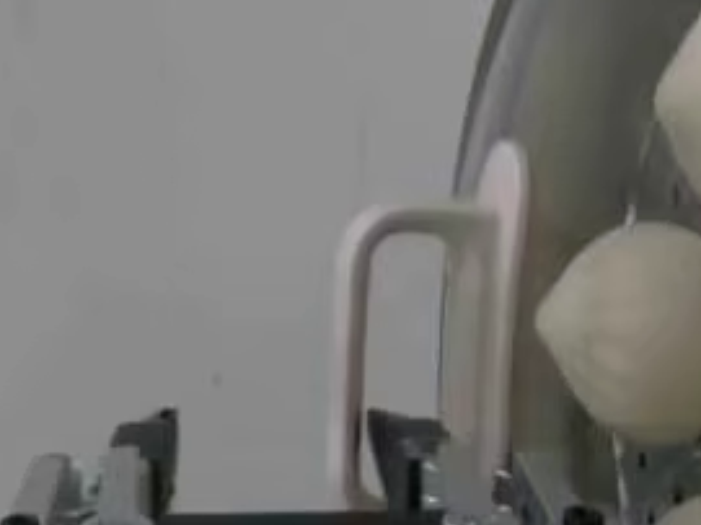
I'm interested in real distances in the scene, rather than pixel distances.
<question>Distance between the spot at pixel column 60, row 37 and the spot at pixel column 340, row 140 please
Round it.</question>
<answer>Approximately 7 in</answer>
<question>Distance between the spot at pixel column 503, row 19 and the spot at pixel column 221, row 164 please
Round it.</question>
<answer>Approximately 10 in</answer>
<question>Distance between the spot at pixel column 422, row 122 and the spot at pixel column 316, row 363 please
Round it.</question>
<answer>Approximately 6 in</answer>
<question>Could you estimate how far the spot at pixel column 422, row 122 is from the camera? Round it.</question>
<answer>Approximately 21 in</answer>
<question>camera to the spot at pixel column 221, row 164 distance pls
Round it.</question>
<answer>Approximately 21 in</answer>
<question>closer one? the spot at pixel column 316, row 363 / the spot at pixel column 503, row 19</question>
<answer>The spot at pixel column 503, row 19</answer>
